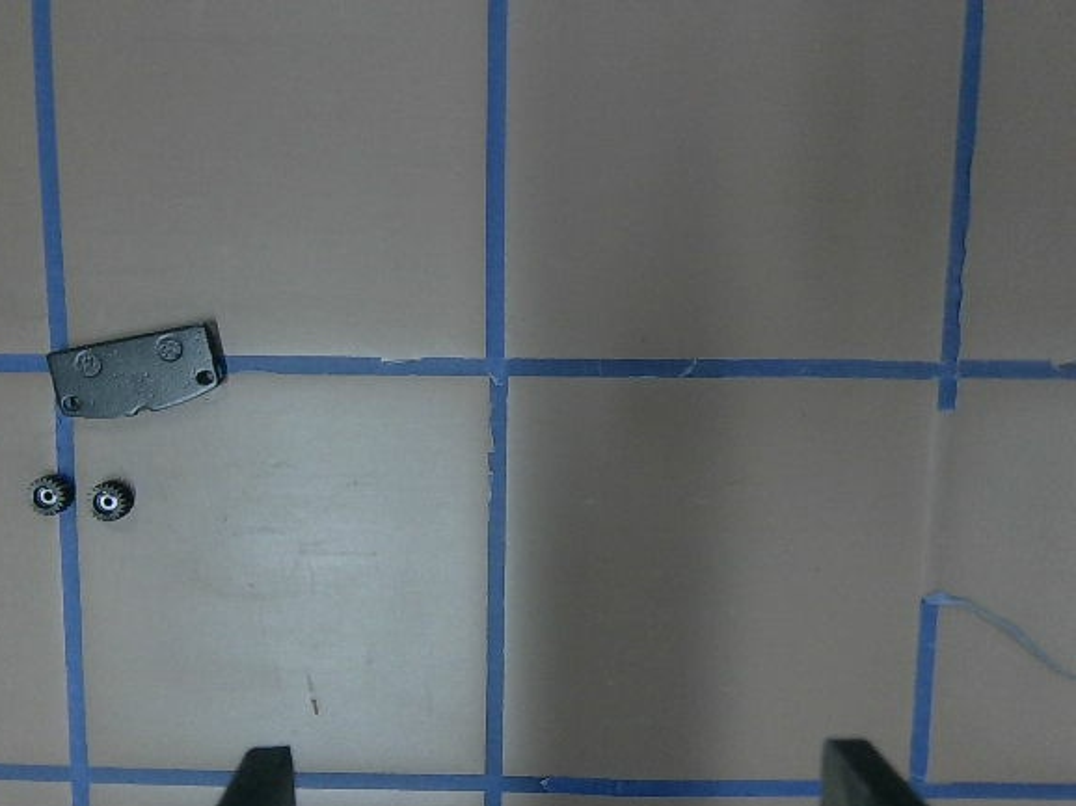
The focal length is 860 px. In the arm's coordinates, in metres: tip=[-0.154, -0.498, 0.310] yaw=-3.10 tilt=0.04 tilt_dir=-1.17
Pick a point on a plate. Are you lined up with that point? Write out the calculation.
Plate: pixel (140, 373)
Spot straight below the gripper: (521, 511)
Offset right in the image ≈ -0.203 m
Offset up in the image ≈ 0.081 m
Image right, in the arm's axes = (cos(yaw), sin(yaw)) = (cos(-3.10), sin(-3.10)) = (-0.999, -0.042)
Image up, in the arm's axes = (-sin(yaw), cos(yaw)) = (0.042, -0.999)
Move = offset right × image right + offset up × image up = -0.203 × (-0.999, -0.042) + 0.081 × (0.042, -0.999) = (0.206, -0.072) m
Goal = tip + move = (-0.154, -0.498) + (0.206, -0.072) = (0.052, -0.570) m
Distance to move = √(0.206² + (-0.072)²) = 0.218 m
Lined up (within 0.02 m)? 0.218 ≥ 0.02, so no
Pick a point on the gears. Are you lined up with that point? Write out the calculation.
Gears: pixel (51, 494)
Spot straight below the gripper: (521, 511)
Offset right in the image ≈ -0.260 m
Offset up in the image ≈ 0.015 m
Image right, in the arm's axes = (cos(yaw), sin(yaw)) = (cos(-3.10), sin(-3.10)) = (-0.999, -0.042)
Image up, in the arm's axes = (-sin(yaw), cos(yaw)) = (0.042, -0.999)
Move = offset right × image right + offset up × image up = -0.260 × (-0.999, -0.042) + 0.015 × (0.042, -0.999) = (0.260, -0.004) m
Goal = tip + move = (-0.154, -0.498) + (0.260, -0.004) = (0.106, -0.502) m
Distance to move = √(0.260² + (-0.004)²) = 0.260 m
Lined up (within 0.02 m)? 0.260 ≥ 0.02, so no
